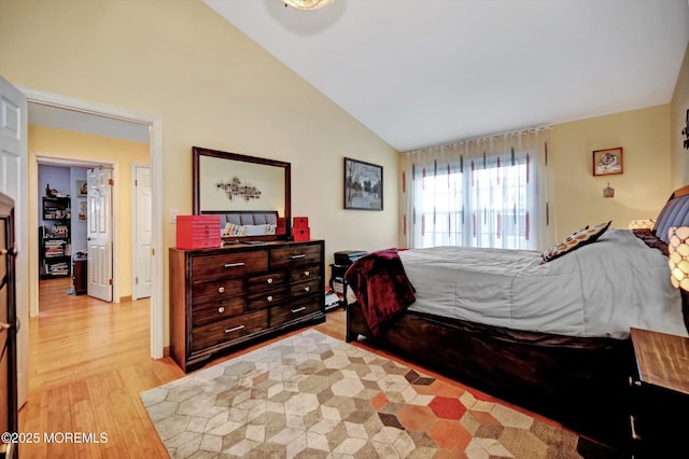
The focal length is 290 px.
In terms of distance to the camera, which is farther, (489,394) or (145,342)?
(145,342)

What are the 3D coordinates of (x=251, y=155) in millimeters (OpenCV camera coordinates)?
(-1028, -814, 3217)

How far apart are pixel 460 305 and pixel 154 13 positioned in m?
3.50

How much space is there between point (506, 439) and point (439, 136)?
4054 millimetres

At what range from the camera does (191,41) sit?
2.77 metres

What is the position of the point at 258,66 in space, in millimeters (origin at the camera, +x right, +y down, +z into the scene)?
(-970, -1848, 3303)

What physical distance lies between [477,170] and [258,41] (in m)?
3.44

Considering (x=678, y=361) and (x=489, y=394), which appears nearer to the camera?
(x=678, y=361)

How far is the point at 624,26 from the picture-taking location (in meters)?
2.37

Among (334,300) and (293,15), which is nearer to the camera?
(293,15)

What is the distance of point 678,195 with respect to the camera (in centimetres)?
232

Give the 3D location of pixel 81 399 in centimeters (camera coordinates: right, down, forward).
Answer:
(-174, 112, 192)

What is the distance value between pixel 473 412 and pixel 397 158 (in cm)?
435

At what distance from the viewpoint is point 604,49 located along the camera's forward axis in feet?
8.54

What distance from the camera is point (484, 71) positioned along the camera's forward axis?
3.12 metres

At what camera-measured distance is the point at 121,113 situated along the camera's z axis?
237cm

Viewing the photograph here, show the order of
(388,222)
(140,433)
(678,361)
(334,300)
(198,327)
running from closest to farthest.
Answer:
1. (678,361)
2. (140,433)
3. (198,327)
4. (334,300)
5. (388,222)

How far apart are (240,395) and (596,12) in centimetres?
390

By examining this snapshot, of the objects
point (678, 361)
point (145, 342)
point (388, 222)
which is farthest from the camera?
point (388, 222)

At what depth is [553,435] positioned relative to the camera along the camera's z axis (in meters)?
1.53

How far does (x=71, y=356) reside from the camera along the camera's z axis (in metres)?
2.53

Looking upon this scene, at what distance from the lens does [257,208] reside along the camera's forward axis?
3242 mm

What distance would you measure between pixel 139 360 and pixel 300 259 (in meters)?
1.63
